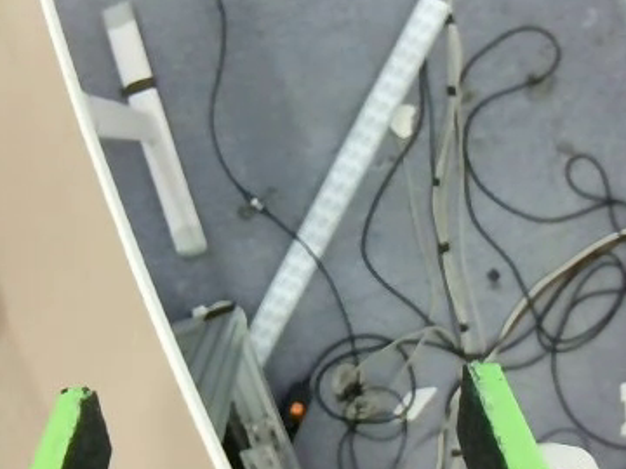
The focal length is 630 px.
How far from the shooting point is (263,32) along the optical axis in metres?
1.186

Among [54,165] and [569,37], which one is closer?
[54,165]

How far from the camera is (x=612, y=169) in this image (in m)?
1.230

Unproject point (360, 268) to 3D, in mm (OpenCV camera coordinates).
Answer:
(94, 67, 1249)

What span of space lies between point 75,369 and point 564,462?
0.325 metres

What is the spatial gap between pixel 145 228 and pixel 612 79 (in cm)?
101.5

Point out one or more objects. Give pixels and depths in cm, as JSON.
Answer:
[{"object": "floor", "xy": [452, 233], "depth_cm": 124.2}]

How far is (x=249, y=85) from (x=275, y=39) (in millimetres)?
105

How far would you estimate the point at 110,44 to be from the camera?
118.3cm

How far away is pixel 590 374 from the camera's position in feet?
4.229

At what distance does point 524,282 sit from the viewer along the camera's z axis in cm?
125.8

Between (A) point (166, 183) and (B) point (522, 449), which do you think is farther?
(A) point (166, 183)

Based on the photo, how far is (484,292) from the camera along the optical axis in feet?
4.131

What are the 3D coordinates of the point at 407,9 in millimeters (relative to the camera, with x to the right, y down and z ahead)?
(186, -442, 1183)

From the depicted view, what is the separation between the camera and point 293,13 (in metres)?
1.182

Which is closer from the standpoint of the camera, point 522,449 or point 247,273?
point 522,449

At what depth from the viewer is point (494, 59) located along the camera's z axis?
1198mm

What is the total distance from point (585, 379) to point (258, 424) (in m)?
0.731
